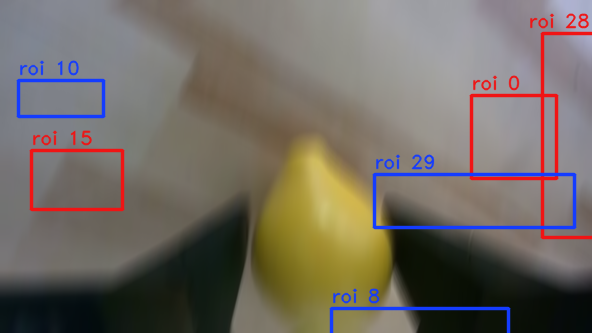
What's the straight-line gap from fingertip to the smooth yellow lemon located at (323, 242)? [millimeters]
31 millimetres
